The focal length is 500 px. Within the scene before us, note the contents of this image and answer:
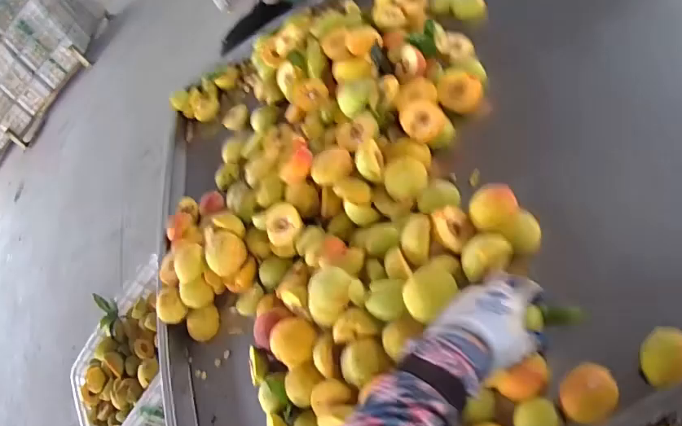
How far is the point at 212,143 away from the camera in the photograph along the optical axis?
1274mm

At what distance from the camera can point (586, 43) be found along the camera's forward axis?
76.0 centimetres

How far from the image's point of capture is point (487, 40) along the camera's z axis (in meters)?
0.874

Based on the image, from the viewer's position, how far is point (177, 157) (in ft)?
4.020

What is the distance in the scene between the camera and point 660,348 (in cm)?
42.7

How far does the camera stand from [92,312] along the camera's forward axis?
198.0 centimetres

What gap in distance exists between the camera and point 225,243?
81.9 cm

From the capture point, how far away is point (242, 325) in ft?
2.689

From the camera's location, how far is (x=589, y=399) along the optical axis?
44.0 cm
